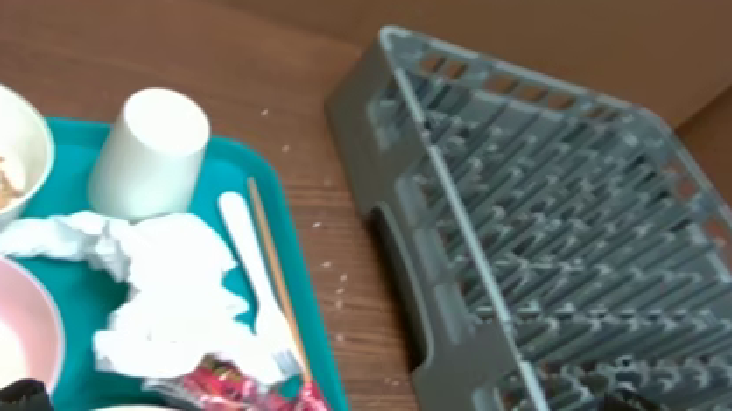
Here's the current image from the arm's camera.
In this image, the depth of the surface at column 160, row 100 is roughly 14.5 inches.
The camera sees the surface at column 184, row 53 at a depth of 21.6 inches.
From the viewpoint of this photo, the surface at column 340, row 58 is 27.2 inches away.
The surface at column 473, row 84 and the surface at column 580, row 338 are 11.8 inches apart.
